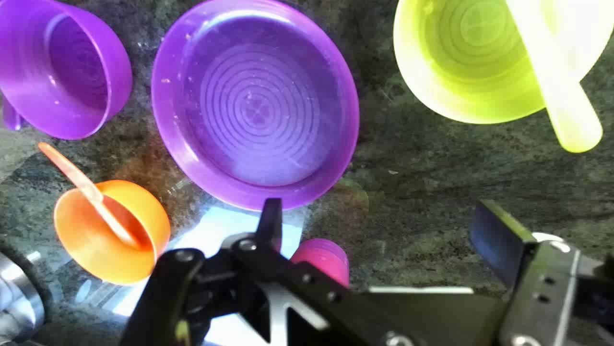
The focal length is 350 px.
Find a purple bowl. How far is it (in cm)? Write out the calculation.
Position in the image: (254, 88)
Endpoints: (153, 105), (358, 105)
Size in the image = 358 − 153 = 205 px
Physical size ≈ 18.3 cm
Depth = focal length × physical size ÷ size in the image = 350 × 18.3 ÷ 205 = 31.2 cm
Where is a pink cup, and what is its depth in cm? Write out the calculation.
Position in the image: (318, 251)
Endpoints: (299, 245), (349, 269)
Size in the image = √((349 − 299)² + (269 − 245)²) = 55 px
Physical size ≈ 5.3 cm
Depth = focal length × physical size ÷ size in the image = 350 × 5.3 ÷ 55 = 33.7 cm
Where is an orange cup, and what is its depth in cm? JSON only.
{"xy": [118, 262], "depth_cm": 40.7}
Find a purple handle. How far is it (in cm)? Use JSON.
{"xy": [9, 121], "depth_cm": 38.3}
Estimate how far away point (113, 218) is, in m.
0.37
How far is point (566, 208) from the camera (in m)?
0.29
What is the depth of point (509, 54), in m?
0.25
